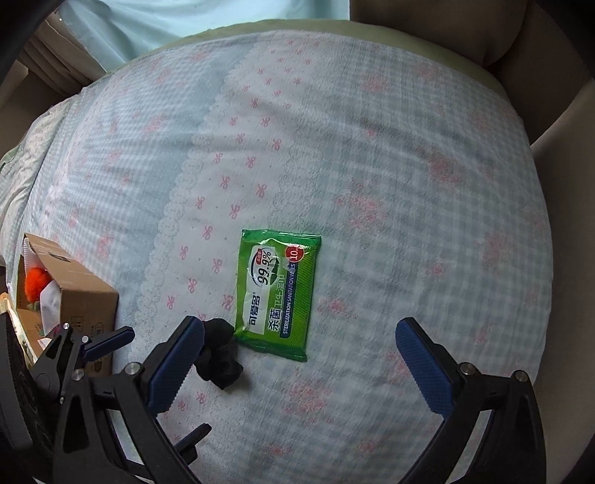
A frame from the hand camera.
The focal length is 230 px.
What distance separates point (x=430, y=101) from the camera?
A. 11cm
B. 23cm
B.
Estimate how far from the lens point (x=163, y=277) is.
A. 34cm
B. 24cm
B.
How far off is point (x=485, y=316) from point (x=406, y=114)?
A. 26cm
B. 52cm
A.
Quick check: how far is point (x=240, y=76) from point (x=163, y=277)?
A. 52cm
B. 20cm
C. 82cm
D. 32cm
D.
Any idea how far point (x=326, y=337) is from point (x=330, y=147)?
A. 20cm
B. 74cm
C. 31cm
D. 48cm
A.
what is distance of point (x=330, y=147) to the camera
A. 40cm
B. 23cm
B.
